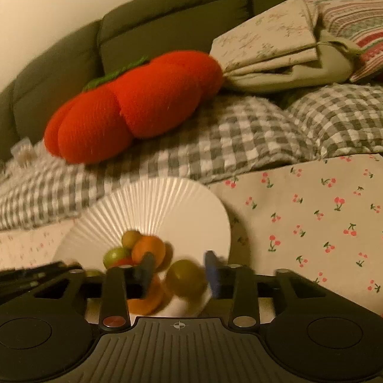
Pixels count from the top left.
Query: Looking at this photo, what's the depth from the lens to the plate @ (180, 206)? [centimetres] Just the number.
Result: 24.9
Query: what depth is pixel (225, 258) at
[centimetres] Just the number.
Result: 16.2
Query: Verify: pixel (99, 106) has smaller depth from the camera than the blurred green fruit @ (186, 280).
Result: No
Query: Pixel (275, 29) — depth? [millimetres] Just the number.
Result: 359
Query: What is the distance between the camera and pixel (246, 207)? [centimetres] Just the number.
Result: 24.7
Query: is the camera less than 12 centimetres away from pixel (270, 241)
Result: No
